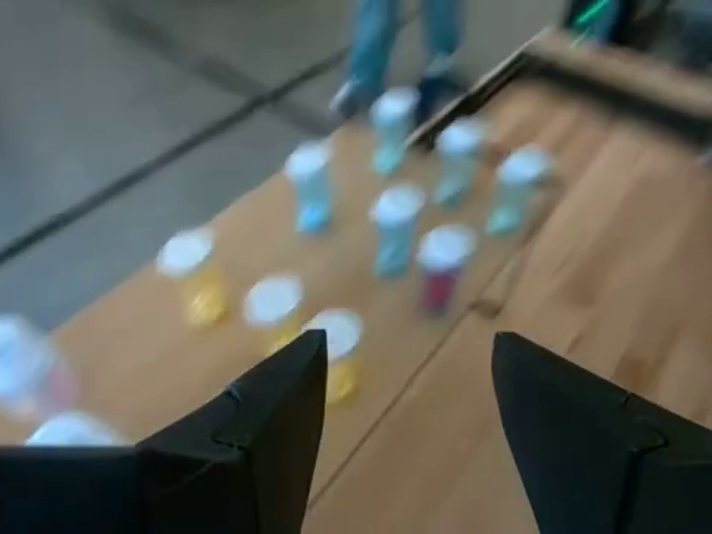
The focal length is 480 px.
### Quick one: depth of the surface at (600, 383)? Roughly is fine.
approx. 0.08m

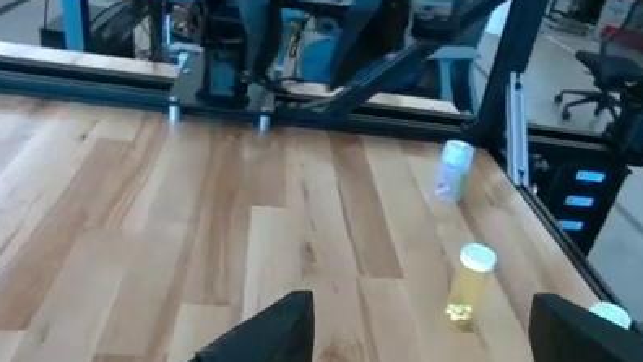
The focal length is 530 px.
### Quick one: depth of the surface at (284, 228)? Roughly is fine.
approx. 0.49m

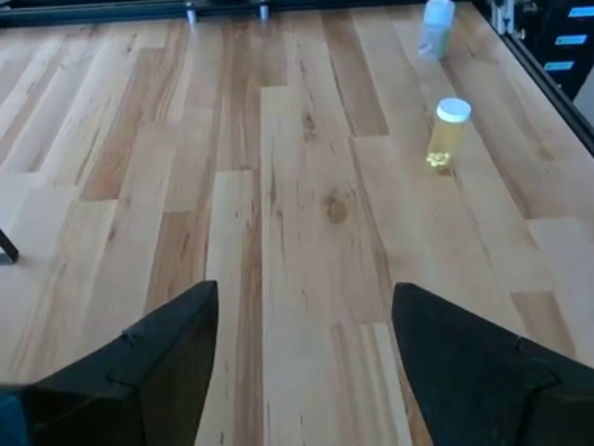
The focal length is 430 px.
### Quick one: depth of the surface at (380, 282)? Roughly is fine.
approx. 0.33m

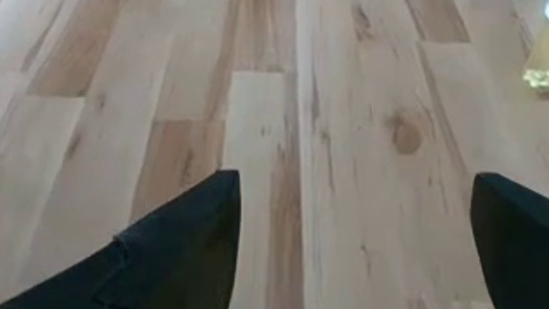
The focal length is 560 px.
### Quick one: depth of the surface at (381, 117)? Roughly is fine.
approx. 0.35m

